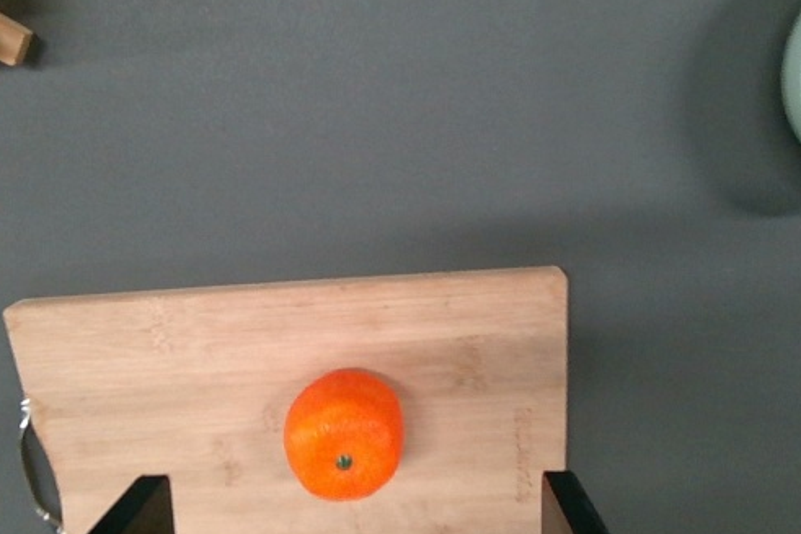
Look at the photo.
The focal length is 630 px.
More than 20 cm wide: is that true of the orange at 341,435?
No
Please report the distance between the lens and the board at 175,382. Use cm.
About 38.5 cm
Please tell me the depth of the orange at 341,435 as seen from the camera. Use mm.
About 333 mm
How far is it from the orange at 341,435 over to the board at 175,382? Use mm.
About 120 mm
